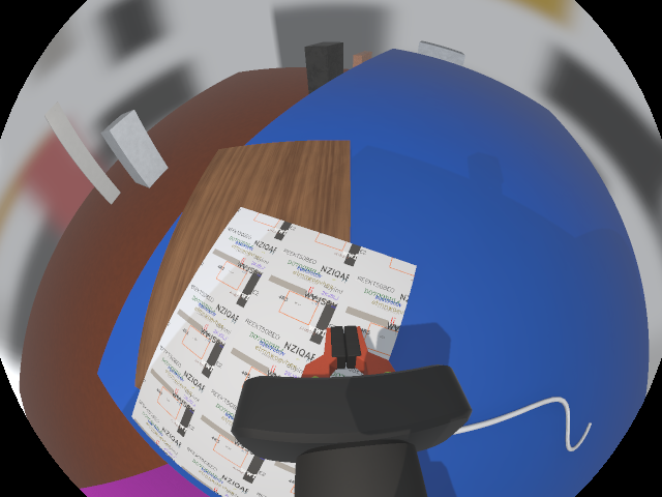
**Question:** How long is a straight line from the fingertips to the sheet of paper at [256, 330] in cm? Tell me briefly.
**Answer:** About 8.2 cm.

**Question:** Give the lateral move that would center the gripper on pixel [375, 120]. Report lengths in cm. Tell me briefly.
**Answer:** 8.3 cm to the right, roughly.

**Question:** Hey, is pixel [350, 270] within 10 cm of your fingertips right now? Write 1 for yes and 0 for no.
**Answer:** 1

